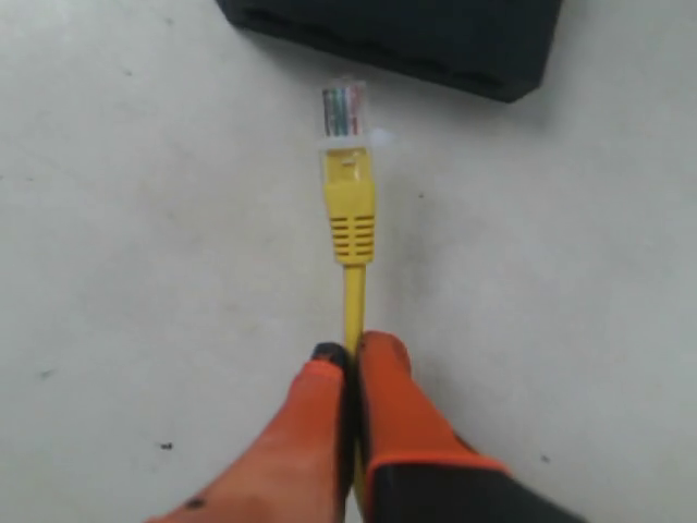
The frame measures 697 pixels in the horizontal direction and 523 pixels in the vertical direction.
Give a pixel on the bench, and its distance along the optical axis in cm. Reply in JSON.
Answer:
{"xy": [132, 217], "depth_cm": 15.4}

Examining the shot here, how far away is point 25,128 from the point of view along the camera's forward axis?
15.2 cm

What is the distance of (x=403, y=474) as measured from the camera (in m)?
0.068

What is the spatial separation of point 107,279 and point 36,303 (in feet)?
0.068

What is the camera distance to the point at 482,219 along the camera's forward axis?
15.7 cm

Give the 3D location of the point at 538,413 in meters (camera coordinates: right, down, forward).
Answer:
(0.056, 0.051, 0.159)

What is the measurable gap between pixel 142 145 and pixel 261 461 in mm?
108

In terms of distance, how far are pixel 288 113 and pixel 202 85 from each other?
26mm

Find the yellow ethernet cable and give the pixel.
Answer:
(351, 208)

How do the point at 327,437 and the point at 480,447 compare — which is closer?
the point at 327,437

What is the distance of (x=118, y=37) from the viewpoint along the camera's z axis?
0.501ft

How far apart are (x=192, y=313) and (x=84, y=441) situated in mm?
48

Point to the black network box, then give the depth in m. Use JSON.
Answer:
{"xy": [436, 37], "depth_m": 0.131}

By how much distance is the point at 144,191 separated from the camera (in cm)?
15.4

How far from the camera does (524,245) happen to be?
6.19 inches

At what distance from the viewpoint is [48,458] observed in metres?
0.155

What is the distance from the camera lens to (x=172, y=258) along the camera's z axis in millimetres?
154

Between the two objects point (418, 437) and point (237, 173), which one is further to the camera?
point (237, 173)

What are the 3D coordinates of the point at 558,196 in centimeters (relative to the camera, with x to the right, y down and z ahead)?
(6.2, -1.2, 15.7)
